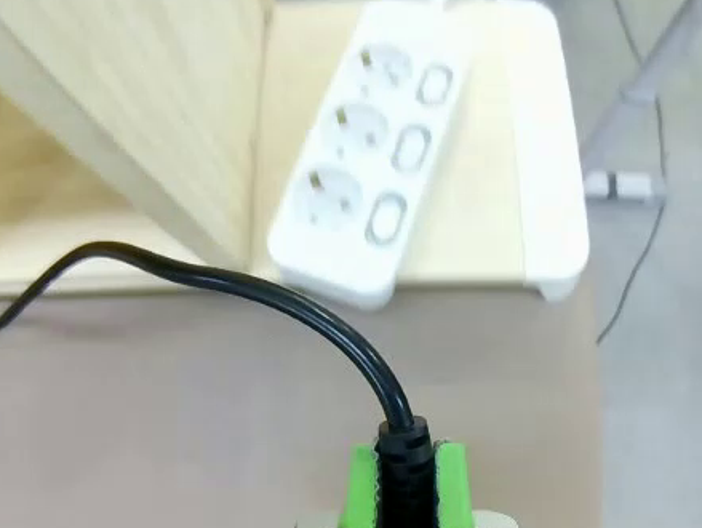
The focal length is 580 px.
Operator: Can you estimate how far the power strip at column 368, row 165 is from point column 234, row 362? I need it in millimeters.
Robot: Somewhere around 162mm.
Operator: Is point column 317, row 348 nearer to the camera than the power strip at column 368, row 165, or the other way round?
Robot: The power strip at column 368, row 165, it seems.
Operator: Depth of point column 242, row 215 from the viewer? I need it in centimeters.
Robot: Close to 32.0cm.
